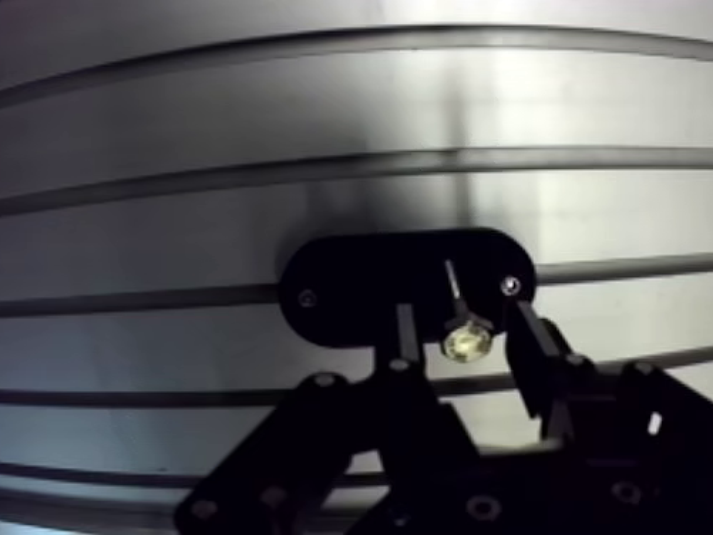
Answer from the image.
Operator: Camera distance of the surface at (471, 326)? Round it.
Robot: 7 in
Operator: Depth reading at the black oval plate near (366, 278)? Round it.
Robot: 8 in
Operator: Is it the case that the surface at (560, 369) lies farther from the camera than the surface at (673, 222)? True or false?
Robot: false
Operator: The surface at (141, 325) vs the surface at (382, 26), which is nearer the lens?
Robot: the surface at (382, 26)
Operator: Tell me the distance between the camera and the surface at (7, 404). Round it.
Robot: 10 in
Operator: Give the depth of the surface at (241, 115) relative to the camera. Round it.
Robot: 8 in
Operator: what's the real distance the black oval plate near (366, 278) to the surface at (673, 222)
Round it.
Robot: 6 in
